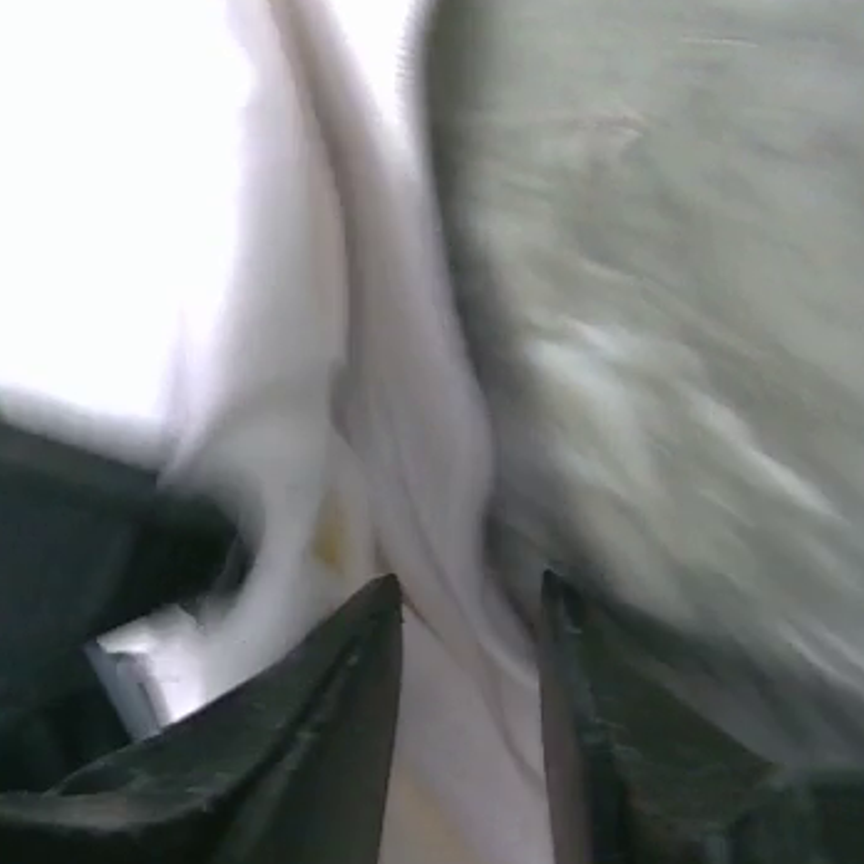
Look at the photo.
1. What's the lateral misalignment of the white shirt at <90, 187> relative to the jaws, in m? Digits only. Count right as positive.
-0.071
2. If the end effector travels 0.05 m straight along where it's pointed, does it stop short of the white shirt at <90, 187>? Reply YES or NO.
YES
